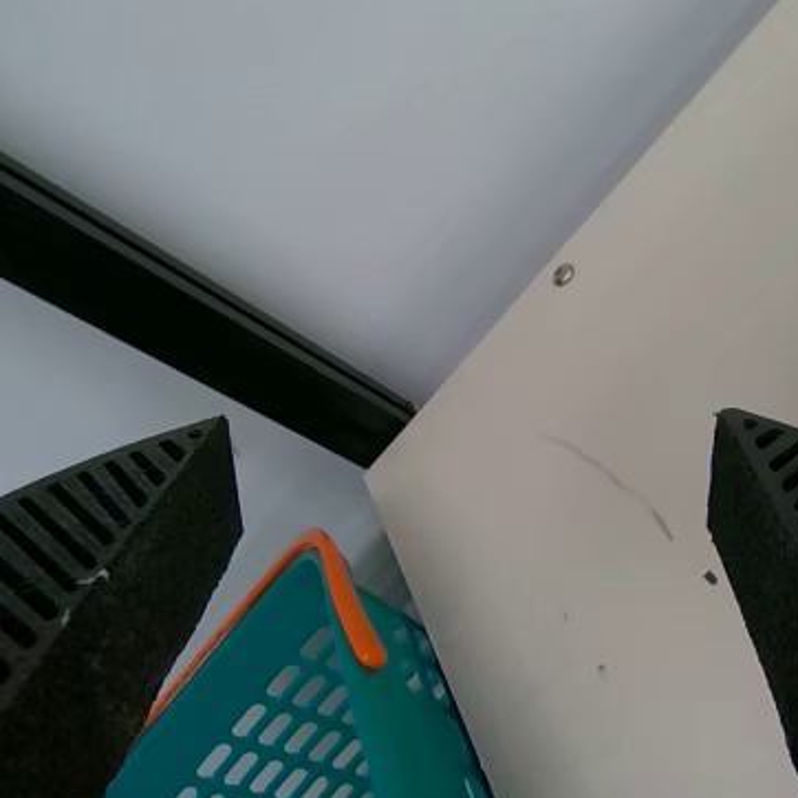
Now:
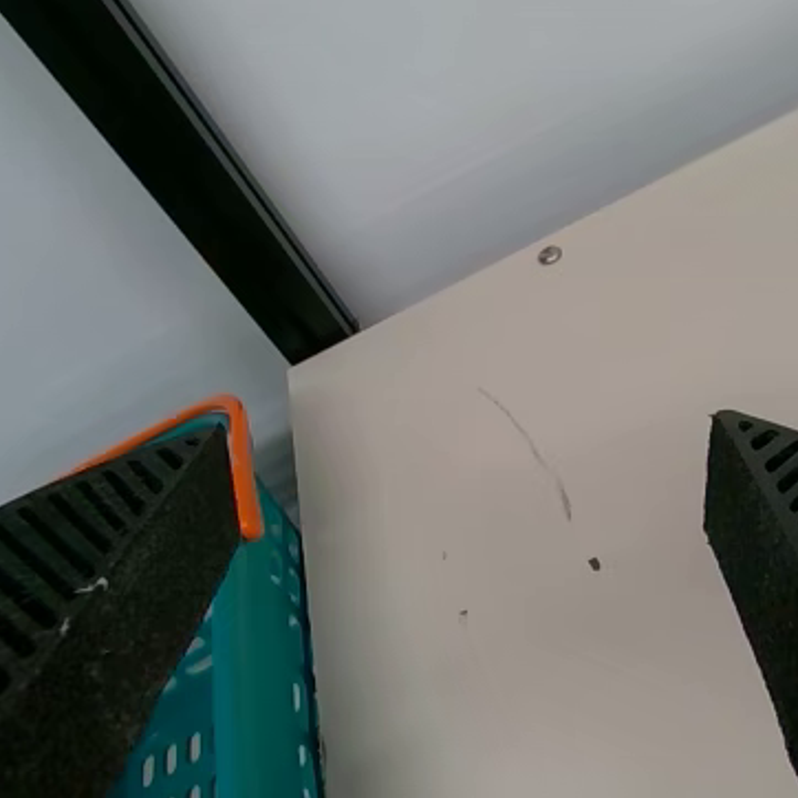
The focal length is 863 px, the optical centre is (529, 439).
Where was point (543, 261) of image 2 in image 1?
[559, 282]
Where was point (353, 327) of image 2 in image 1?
[409, 411]
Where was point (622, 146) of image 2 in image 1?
[595, 138]
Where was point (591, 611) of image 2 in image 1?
[723, 626]
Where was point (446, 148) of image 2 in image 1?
[428, 212]
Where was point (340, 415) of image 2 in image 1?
[424, 504]
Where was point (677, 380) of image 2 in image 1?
[728, 358]
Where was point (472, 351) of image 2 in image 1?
[523, 398]
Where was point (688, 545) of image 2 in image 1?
hidden
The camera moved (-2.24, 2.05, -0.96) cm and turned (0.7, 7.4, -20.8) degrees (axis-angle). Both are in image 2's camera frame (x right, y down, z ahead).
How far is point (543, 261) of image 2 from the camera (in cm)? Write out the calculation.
Same point in image 1: (559, 282)
Lens distortion: small
With the camera's turn undone = (559, 282) rotated by (-0.7, -7.4, 20.8) degrees = (502, 294)
Shift in x = 502 − 543 = -41 px
Pixels from centre = 502 − 529 = -27 px
Depth = (focal length × move right − pixels from centre × move ahead) ÷ shift = (863 × (-2.24) − (-27) × (-0.96)) ÷ (-41) = (-1933.12 − 25.92) ÷ (-41) = -1959.04 ÷ (-41) = 47.8 cm
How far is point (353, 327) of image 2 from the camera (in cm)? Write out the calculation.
Same point in image 1: (409, 411)
Lens distortion: small
With the camera's turn undone = (409, 411) rotated by (-0.7, -7.4, 20.8) degrees = (312, 359)
Shift in x = 312 − 353 = -41 px
Pixels from centre = 312 − 529 = -217 px
Depth = (focal length × move right − pixels from centre × move ahead) ÷ shift = (863 × (-2.24) − (-217) × (-0.96)) ÷ (-41) = (-1933.12 − 208.32) ÷ (-41) = -2141.44 ÷ (-41) = 52.2 cm
